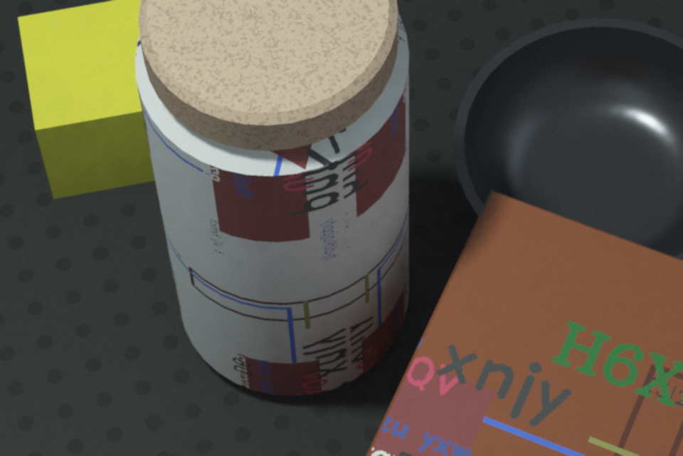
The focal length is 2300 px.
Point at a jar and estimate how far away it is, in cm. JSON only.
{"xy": [282, 181], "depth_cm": 53.2}
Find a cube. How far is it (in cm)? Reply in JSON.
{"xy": [87, 96], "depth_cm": 64.5}
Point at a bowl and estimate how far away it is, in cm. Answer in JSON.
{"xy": [582, 128], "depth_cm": 67.6}
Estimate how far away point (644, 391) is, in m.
0.566
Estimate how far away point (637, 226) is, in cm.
66.0
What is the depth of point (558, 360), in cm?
57.1
